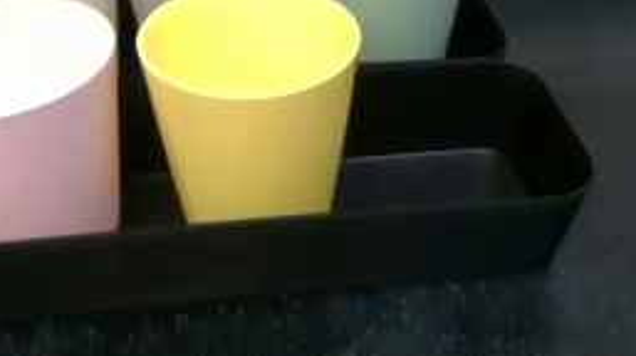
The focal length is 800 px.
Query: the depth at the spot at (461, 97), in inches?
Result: Somewhere near 13.3 inches.
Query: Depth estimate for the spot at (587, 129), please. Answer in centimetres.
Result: About 37.1 centimetres.
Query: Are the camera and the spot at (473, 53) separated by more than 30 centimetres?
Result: yes
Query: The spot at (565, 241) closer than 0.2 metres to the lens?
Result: no
